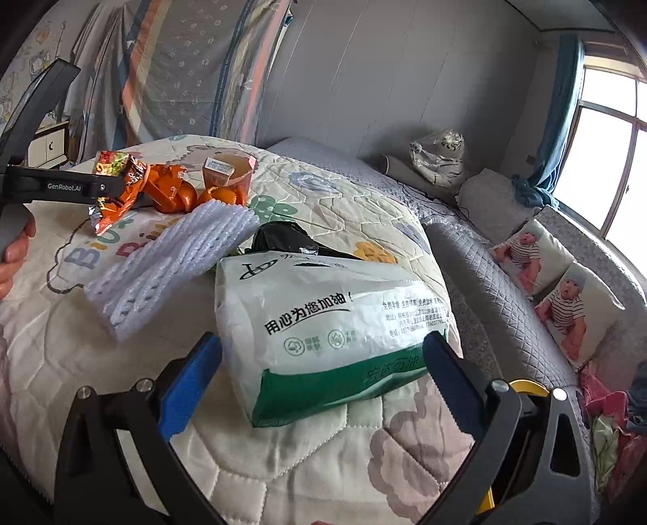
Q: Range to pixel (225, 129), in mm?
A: 1366 mm
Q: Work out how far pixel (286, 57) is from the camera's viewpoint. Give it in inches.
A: 58.4 in
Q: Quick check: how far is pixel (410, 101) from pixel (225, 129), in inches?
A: 58.7 in
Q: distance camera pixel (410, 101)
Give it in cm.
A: 168.1 cm
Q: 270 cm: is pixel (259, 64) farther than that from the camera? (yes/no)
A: No
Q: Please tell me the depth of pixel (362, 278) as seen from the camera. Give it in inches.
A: 5.6 in
